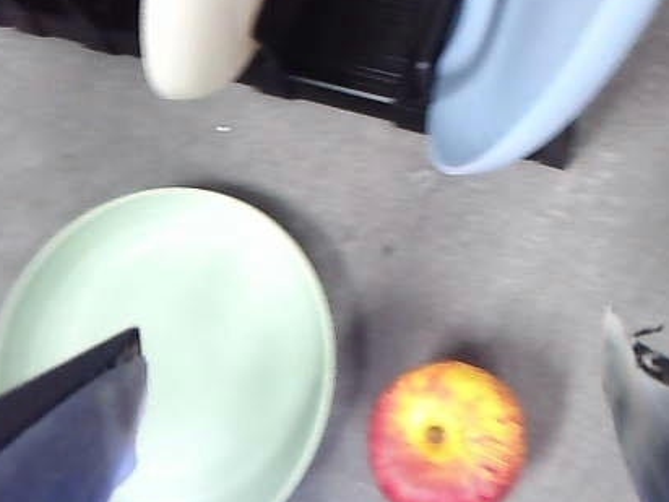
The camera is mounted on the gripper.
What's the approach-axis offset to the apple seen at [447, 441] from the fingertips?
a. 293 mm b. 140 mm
b
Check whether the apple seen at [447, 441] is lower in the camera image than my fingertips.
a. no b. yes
b
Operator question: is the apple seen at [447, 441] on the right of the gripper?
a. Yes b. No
a
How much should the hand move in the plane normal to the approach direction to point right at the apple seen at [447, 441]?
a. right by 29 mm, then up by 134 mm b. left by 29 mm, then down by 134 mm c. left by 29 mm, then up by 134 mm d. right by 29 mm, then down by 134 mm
d
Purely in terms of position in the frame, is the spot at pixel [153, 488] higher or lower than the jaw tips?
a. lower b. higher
a
